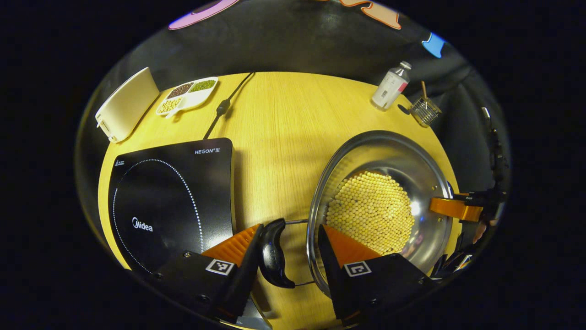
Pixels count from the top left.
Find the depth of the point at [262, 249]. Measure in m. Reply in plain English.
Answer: Its depth is about 0.105 m.
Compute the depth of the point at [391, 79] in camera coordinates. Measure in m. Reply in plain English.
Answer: Approximately 0.224 m.
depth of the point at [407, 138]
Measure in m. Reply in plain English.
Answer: 0.156 m from the camera.
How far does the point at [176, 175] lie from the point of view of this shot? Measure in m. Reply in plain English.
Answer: Close to 0.136 m.
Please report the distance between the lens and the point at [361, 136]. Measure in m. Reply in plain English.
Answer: Roughly 0.149 m from the viewpoint.
